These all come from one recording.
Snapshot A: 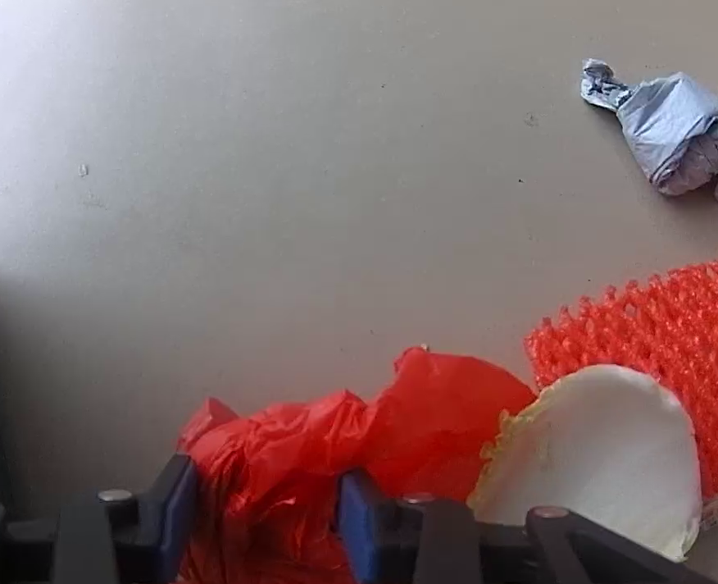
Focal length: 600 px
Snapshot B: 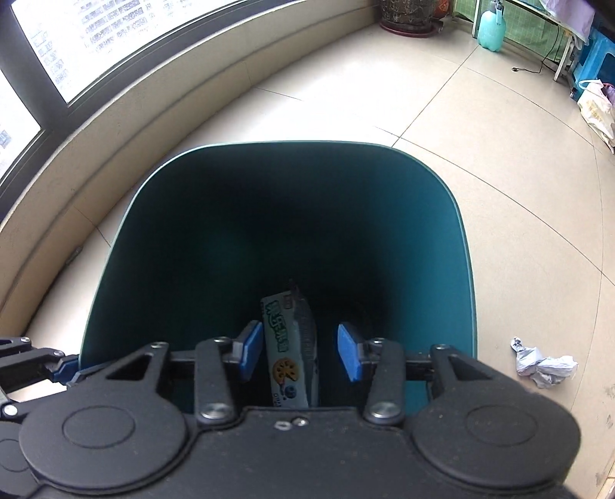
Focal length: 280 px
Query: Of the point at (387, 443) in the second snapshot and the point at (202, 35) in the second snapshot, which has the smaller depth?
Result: point at (387, 443) in the second snapshot
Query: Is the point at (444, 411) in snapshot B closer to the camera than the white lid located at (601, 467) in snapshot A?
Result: Yes.
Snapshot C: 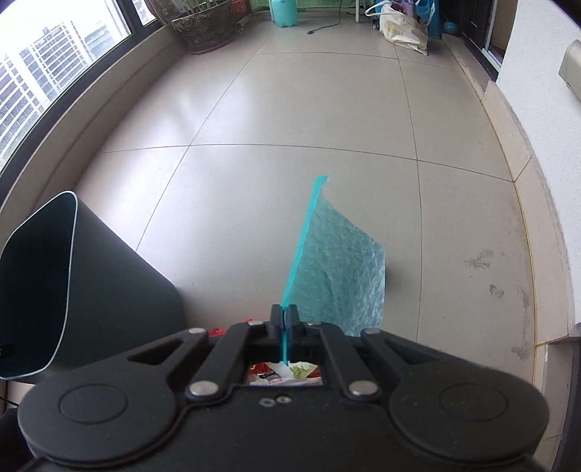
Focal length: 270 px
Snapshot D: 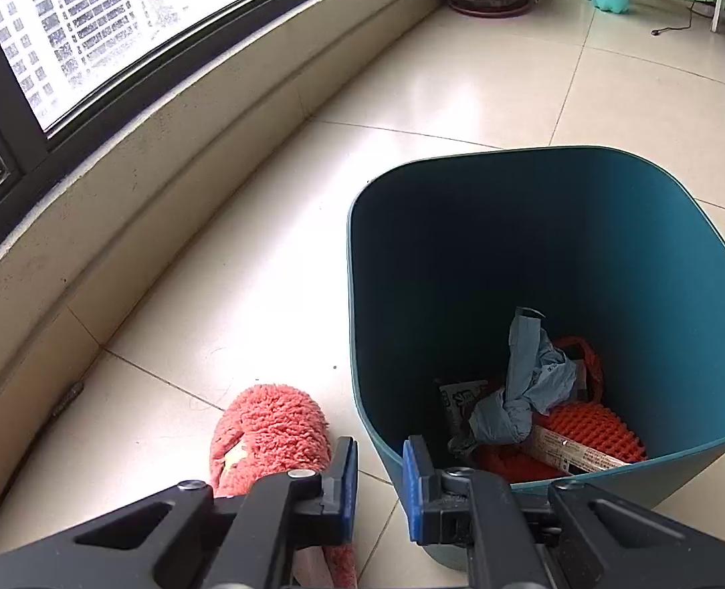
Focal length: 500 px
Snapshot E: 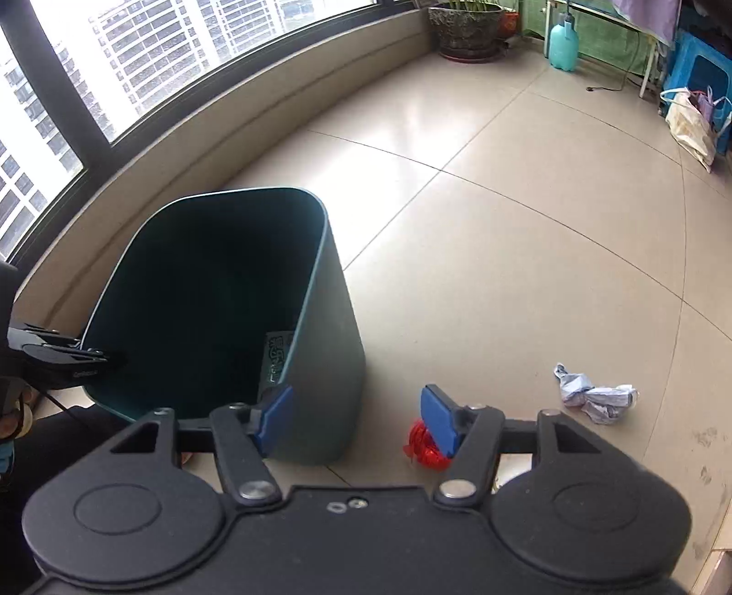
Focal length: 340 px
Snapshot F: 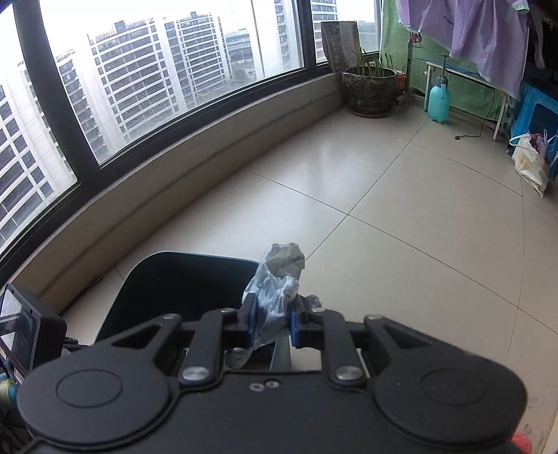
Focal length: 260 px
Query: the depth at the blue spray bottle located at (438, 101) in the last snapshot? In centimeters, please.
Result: 102.6
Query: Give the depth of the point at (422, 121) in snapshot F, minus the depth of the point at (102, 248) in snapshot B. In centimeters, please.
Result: 58.2
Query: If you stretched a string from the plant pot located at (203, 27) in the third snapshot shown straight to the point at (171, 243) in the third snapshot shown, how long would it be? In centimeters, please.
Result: 110.9
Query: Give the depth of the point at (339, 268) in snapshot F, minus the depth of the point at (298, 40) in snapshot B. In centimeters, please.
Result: -13.4
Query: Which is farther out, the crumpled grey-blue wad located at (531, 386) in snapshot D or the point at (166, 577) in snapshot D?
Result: crumpled grey-blue wad located at (531, 386) in snapshot D
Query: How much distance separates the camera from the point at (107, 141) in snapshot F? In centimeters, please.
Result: 65.0
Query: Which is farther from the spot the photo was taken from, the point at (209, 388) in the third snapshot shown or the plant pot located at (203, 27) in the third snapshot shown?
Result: plant pot located at (203, 27) in the third snapshot shown
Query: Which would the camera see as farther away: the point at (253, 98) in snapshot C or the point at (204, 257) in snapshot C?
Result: point at (253, 98) in snapshot C
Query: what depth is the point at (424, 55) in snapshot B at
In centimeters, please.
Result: 76.1
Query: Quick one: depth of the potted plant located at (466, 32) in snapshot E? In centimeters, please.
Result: 90.7
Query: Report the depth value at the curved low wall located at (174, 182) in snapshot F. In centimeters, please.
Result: 78.2
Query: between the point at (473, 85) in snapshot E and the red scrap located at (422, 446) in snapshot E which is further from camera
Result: point at (473, 85) in snapshot E
